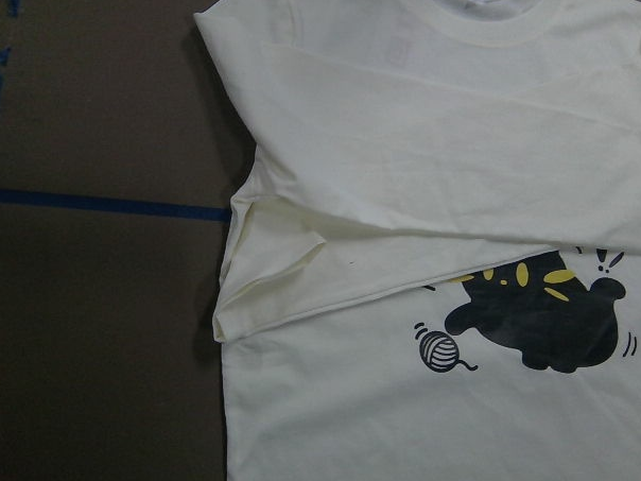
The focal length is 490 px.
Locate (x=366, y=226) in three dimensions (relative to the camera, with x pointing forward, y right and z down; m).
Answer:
(0.384, 0.036, -0.011)

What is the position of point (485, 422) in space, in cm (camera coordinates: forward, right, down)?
(36.6, 12.3, 13.5)

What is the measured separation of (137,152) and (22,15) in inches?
5.54

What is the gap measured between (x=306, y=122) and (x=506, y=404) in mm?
268

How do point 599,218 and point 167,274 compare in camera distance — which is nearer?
point 167,274

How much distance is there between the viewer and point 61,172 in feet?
1.159

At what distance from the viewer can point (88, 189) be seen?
0.354m

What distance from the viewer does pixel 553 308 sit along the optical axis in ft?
1.313

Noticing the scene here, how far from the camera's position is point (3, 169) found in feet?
1.136

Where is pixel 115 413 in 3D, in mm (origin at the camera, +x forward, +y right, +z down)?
(322, -134, 113)

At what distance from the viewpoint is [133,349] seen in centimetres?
33.4

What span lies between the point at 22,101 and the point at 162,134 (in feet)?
0.332

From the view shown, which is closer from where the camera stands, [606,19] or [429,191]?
[429,191]

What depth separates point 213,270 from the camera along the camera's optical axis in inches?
14.08

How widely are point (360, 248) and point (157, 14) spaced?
249 millimetres

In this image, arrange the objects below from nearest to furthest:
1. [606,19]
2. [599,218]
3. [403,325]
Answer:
[403,325], [599,218], [606,19]

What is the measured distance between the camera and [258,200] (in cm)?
37.4

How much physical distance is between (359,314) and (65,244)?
21.3 cm

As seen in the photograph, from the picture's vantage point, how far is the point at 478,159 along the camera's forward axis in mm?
422

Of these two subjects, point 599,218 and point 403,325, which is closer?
point 403,325

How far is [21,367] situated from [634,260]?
18.99 inches

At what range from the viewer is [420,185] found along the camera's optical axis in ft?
1.328

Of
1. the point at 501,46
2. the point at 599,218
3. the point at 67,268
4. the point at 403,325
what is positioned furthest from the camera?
the point at 501,46
